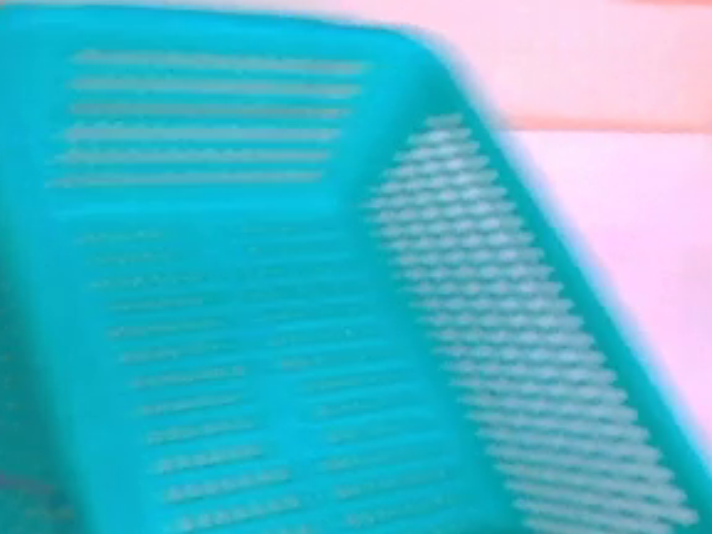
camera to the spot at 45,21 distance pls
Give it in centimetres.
43.7 cm
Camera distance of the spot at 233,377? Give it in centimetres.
47.9 cm
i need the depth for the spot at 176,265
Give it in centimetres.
51.1 cm
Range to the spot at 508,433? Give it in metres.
0.494 m
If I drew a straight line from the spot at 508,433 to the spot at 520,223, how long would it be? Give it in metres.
0.106 m
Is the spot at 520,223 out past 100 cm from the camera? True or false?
false
